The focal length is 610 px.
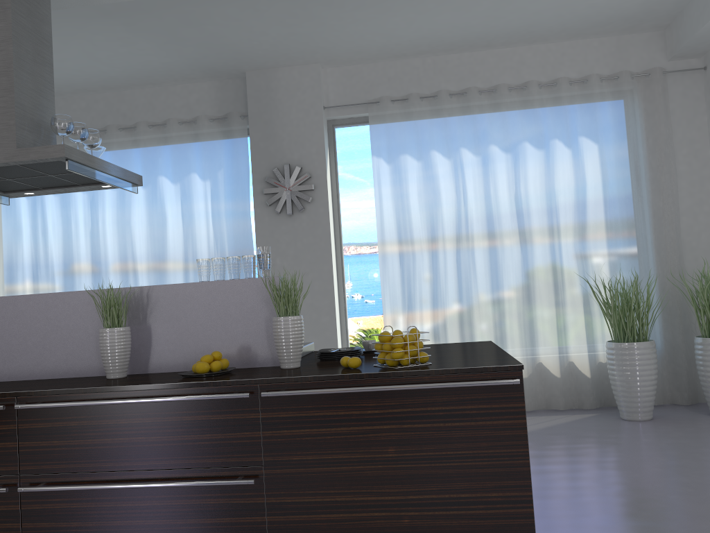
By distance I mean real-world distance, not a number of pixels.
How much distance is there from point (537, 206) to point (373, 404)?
3859mm

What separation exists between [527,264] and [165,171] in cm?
374

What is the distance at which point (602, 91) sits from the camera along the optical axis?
5.80 meters

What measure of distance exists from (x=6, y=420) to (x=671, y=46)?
603cm

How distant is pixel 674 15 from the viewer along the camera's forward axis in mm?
5516

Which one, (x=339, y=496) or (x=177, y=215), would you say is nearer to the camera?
(x=339, y=496)

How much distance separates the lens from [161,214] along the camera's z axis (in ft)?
20.6

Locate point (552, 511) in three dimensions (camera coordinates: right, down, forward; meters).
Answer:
(1.02, 1.26, 3.18)

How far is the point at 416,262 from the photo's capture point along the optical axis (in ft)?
19.6

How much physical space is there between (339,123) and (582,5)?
2457 mm

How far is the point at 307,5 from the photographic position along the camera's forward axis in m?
4.87

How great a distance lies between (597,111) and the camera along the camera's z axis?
227 inches

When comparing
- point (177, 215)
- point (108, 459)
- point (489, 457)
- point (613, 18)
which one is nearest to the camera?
point (489, 457)

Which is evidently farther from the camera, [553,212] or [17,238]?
[17,238]

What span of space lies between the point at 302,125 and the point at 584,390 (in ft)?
12.0

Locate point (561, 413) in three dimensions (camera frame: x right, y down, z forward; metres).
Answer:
(1.89, 1.34, 5.60)

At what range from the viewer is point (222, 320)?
3.10 m

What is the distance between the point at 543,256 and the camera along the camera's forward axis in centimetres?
579

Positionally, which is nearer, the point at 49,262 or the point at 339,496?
the point at 339,496

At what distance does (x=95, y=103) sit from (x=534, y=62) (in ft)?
14.8

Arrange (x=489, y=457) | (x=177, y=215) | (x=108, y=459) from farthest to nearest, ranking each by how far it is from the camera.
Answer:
(x=177, y=215)
(x=108, y=459)
(x=489, y=457)

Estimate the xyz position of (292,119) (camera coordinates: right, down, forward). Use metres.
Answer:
(-0.62, -1.45, 6.07)

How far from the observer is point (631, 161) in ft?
18.8
